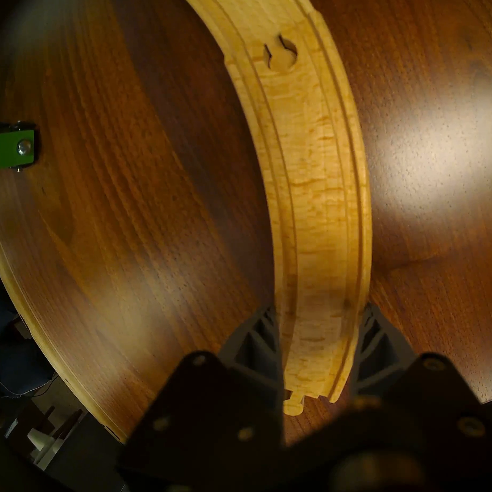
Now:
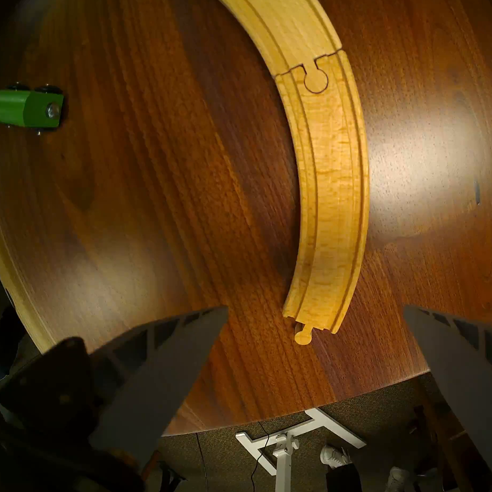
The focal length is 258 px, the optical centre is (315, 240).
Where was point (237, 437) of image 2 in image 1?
hidden
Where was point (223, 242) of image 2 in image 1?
[198, 274]
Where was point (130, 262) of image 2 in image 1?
[114, 294]
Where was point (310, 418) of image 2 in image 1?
hidden
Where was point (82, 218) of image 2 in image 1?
[68, 251]
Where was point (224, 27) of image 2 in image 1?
[169, 28]
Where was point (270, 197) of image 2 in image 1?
[242, 221]
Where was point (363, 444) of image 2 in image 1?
hidden
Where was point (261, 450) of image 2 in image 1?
hidden
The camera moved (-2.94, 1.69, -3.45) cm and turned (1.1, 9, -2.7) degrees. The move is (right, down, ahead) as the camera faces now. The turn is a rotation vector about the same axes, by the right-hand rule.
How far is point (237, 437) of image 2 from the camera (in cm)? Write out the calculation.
In image 1: hidden, so can't triangulate
Estimated depth ~ 125.2 cm
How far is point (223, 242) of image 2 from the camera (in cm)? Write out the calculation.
In image 1: (198, 274)
Lens distortion: small
Corrected for the turn = (198, 274) rotated by (-1.1, -9, 2.7) degrees = (143, 275)
Shift in x = 143 - 223 = -80 px
Pixels from centre = 143 - 315 = -172 px
Depth = (focal length * move right - pixels from centre * move ahead) / shift = (258 * (-2.94) - (-172) * (-3.45)) / (-80) = (-758.52 - 593.4) / (-80) = -1351.92 / (-80) = 16.9 cm
